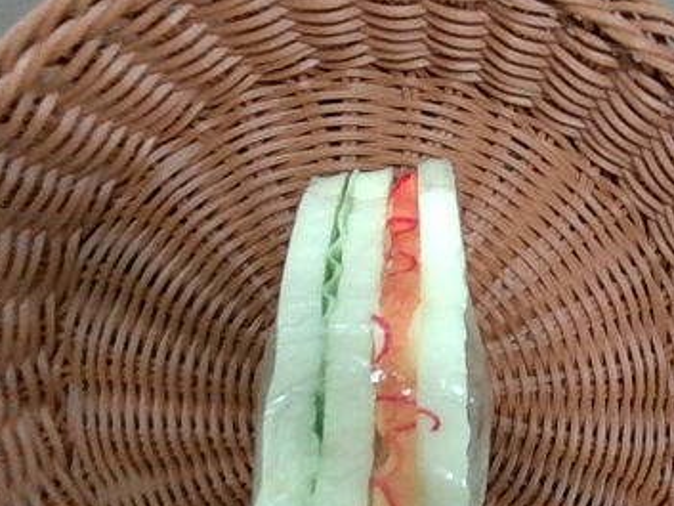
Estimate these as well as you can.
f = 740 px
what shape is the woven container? round, bowl-like
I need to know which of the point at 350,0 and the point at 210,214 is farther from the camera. point at 210,214
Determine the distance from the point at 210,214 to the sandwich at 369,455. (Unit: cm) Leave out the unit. 12.2
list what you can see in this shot A sandwich in clear plastic wrap and a brown wicker basket.
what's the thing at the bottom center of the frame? a wrapped sandwich
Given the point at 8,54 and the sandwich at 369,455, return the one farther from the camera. point at 8,54
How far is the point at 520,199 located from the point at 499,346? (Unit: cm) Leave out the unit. 5.0
